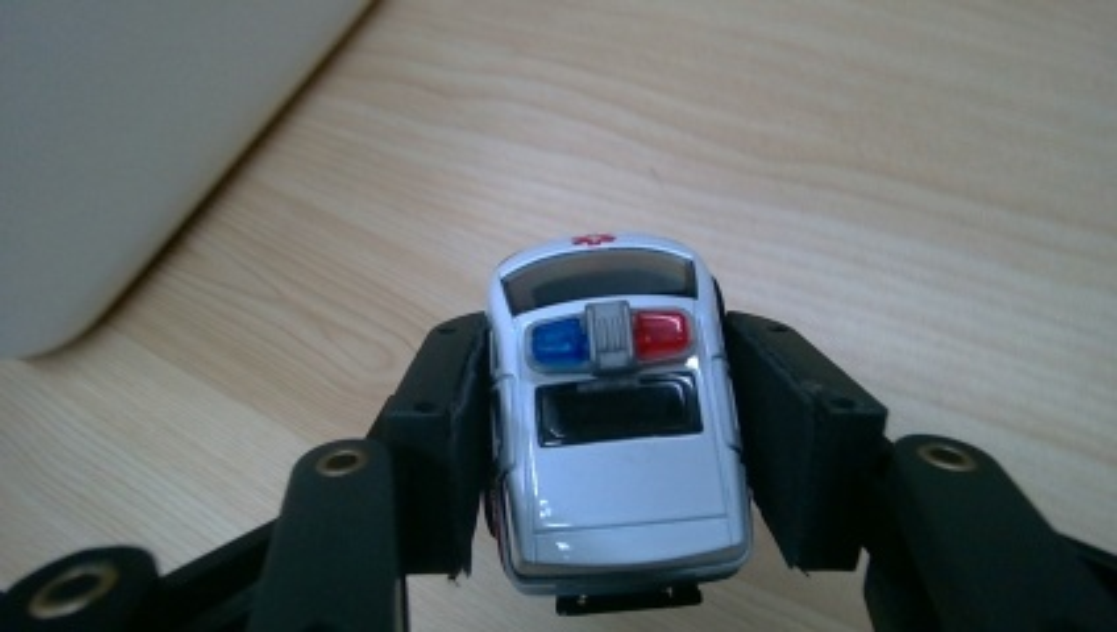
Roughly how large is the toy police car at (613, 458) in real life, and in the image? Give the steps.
Actual size ≈ 5.5 cm
Edges: (592, 235), (627, 591)
Size in the image = √((627 − 592)² + (591 − 235)²) = 358 px
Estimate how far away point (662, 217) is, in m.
0.20
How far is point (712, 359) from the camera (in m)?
0.09
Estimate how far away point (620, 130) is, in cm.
22.2
